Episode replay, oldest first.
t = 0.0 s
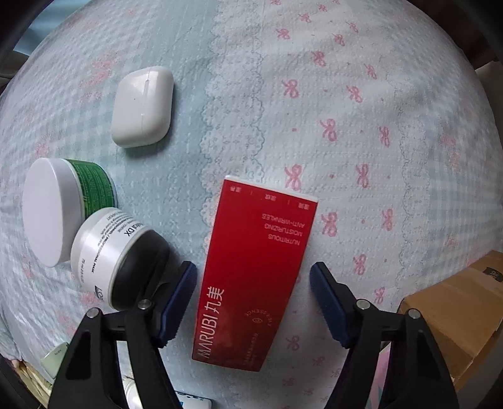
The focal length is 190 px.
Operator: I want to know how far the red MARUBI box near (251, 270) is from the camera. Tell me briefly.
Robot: Somewhere near 8.0 cm.
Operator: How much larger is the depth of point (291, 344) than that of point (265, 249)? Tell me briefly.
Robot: Point (291, 344) sits 3.9 cm further back.
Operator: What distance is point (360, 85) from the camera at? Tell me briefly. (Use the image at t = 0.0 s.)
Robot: Estimated at 11.0 cm.
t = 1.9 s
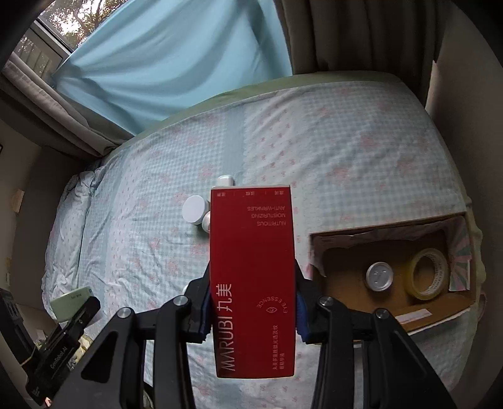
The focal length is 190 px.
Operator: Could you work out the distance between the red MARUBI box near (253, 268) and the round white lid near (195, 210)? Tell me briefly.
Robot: roughly 38.2 cm
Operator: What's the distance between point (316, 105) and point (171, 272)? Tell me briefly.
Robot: About 61.3 cm, straight-line.
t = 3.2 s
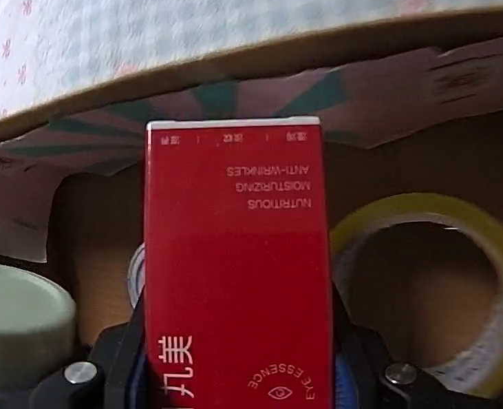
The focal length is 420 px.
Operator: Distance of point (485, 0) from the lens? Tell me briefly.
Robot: Approximately 16.8 cm.
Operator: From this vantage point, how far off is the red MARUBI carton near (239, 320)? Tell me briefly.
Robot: Maybe 9.0 cm.
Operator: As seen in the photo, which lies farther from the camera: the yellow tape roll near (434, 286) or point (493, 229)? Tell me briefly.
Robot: The yellow tape roll near (434, 286) lies farther out.
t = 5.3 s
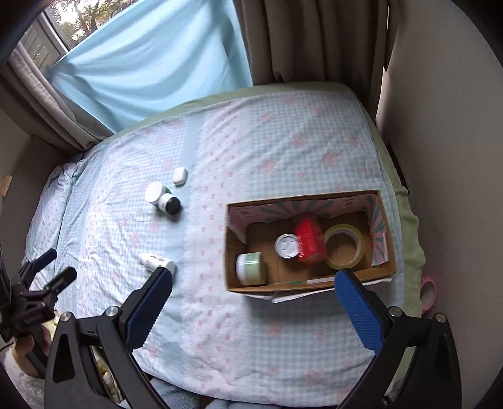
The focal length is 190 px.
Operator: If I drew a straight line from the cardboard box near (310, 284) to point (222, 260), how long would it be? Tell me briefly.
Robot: Close to 22.7 cm.
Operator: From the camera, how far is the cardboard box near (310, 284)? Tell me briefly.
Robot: It's 31.1 cm away.
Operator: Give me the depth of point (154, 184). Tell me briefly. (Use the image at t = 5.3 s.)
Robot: Roughly 53.2 cm.
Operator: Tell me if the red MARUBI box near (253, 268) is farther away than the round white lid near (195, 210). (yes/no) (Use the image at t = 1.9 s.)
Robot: No.
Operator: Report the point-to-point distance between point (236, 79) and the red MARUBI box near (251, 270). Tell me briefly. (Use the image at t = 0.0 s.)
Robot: It comes to 11.7 cm.
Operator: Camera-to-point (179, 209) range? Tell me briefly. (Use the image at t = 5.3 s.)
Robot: Looks like 53.8 cm.
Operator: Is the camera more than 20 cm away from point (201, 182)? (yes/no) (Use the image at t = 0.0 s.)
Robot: No.
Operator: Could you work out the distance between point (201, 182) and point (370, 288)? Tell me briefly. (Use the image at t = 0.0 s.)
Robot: Around 14.2 cm, point to point.
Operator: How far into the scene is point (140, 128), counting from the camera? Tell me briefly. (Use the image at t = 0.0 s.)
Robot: Point (140, 128) sits about 9.8 cm away.
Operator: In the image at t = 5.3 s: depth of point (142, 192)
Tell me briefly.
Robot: About 59.9 cm.
